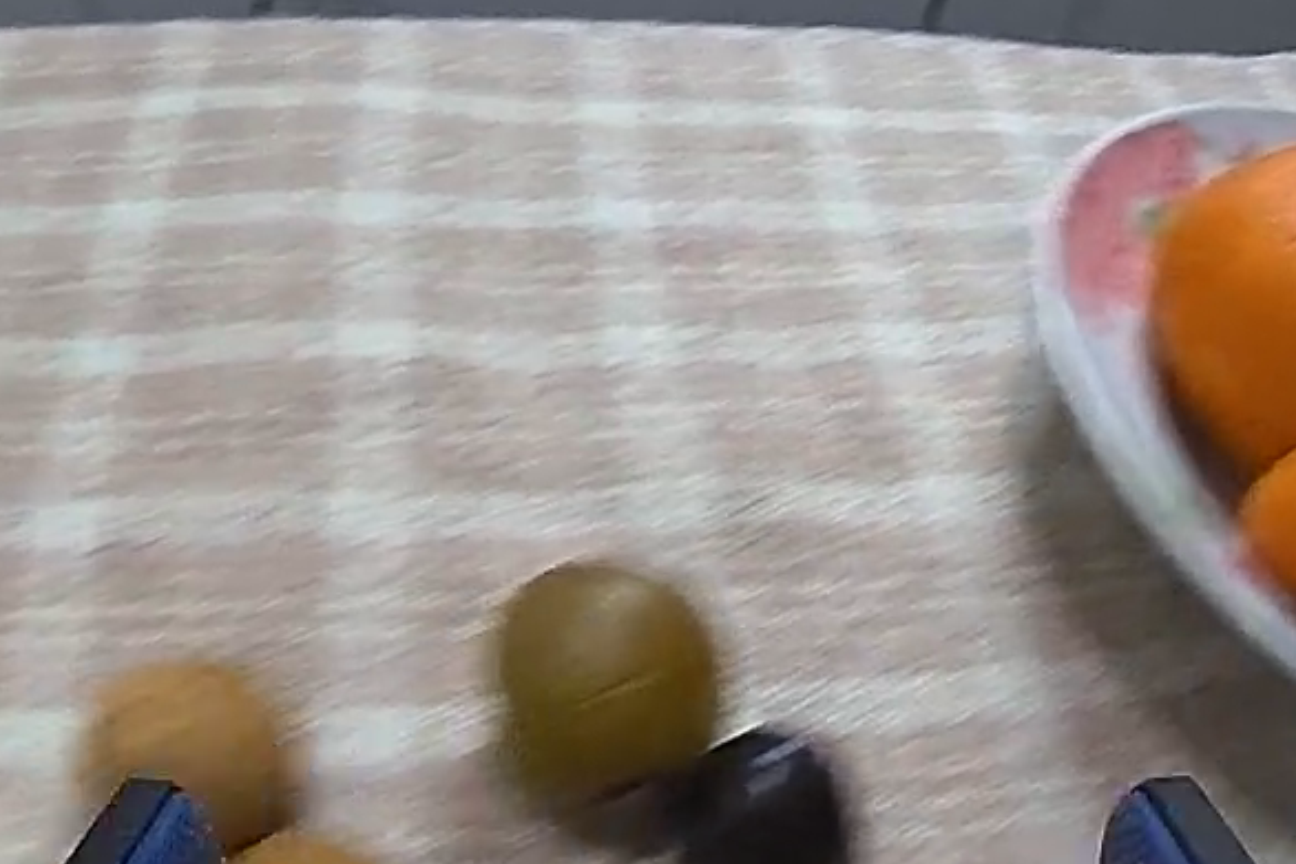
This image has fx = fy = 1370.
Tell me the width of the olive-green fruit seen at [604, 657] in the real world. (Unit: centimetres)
2.7

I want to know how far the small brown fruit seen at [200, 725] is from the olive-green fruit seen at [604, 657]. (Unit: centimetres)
5.1

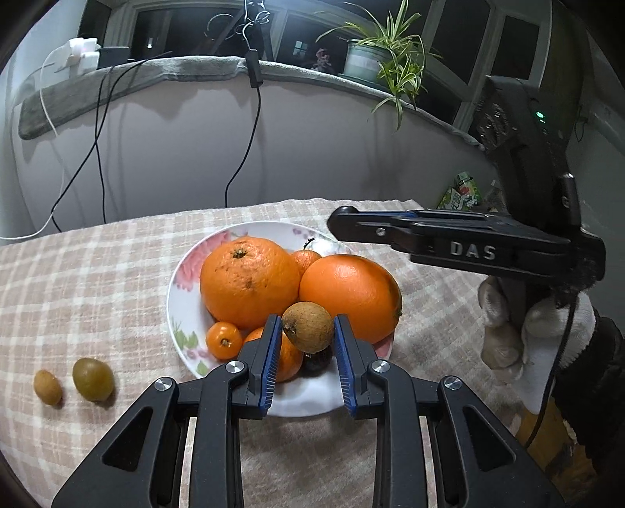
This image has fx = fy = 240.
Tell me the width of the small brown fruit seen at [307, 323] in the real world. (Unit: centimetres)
2.3

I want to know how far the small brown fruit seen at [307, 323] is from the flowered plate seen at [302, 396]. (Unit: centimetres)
5.8

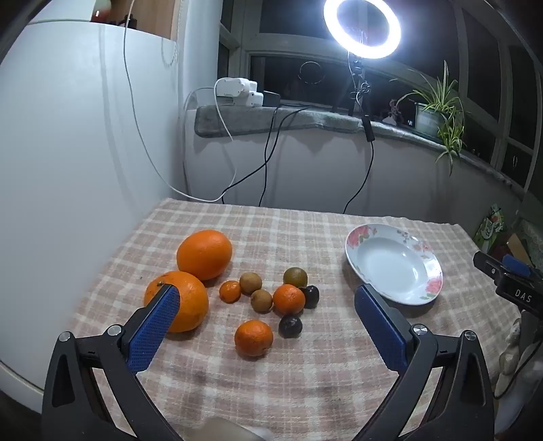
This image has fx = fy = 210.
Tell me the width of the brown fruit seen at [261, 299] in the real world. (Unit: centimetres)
2.5

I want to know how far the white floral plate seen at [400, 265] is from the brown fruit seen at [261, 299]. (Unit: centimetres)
23.8

